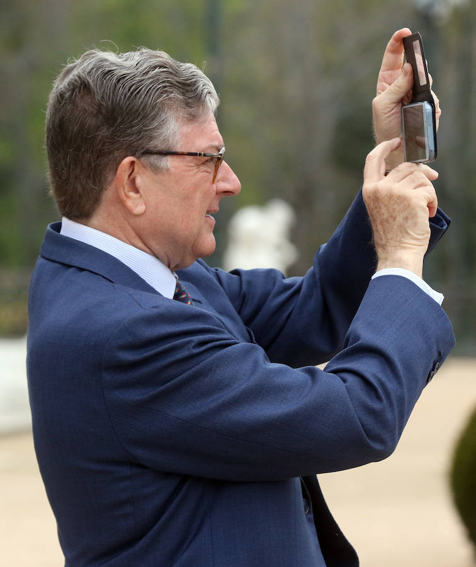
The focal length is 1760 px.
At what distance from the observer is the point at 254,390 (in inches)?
134

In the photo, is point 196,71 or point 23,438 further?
point 23,438

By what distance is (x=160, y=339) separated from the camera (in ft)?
11.3

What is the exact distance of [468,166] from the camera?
51.8 meters

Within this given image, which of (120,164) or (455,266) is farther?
(455,266)

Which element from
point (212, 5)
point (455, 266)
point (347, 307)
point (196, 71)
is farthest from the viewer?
point (455, 266)

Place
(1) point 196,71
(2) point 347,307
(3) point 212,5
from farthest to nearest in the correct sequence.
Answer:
(3) point 212,5, (2) point 347,307, (1) point 196,71

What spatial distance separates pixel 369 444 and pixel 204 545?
0.43 metres

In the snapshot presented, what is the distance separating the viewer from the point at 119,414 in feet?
11.3

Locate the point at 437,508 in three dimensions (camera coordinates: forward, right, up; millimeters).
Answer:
(13023, 1482, -1669)

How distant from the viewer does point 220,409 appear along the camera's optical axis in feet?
11.1

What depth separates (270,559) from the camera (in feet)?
12.0

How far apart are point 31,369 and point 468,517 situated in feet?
21.1

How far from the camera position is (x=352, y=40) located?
55.6 m

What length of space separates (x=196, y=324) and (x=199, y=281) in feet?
4.23

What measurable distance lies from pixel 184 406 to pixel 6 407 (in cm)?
1625

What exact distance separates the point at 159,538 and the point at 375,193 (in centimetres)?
90

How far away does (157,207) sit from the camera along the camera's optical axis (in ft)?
13.0

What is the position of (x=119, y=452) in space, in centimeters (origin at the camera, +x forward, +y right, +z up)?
(352, -24, -34)

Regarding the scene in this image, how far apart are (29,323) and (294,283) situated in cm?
148

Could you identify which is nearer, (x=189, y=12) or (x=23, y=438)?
(x=23, y=438)

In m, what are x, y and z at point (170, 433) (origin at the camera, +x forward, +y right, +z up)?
(3.43, -0.13, -0.29)

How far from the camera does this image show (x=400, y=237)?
3799mm
